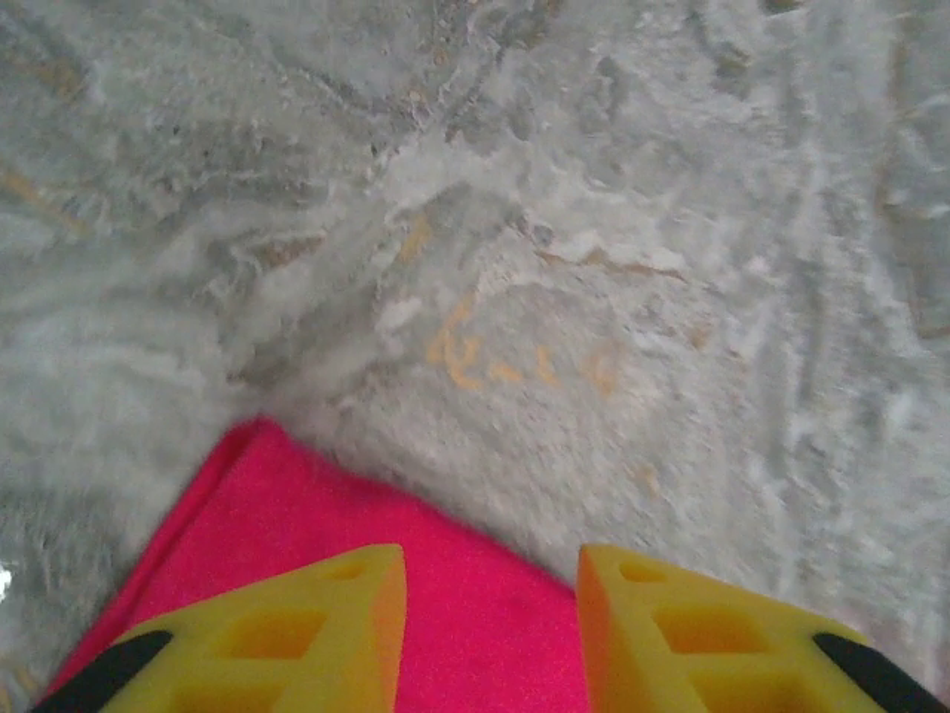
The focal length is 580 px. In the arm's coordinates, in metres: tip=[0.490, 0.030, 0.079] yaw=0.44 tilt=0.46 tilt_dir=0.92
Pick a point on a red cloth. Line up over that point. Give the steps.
Red cloth: pixel (493, 637)
Spot straight below the gripper: (396, 447)
Error right in the image ≈ 0.026 m
Error up in the image ≈ -0.065 m
Image right, in the arm's axes = (cos(yaw), sin(yaw)) = (cos(0.44), sin(0.44)) = (0.905, 0.426)
Image up, in the arm's axes = (-sin(yaw), cos(yaw)) = (-0.426, 0.905)
Move = error right × image right + error up × image up = 0.026 × (0.905, 0.426) + (-0.065) × (-0.426, 0.905) = (0.051, -0.048) m
Target = tip + move = (0.490, 0.030) + (0.051, -0.048) = (0.541, -0.018) m
Length of the move = √(0.051² + (-0.048)²) = 0.070 m
Lined up before the move (within 0.02 m)? 0.070 ≥ 0.02, so no
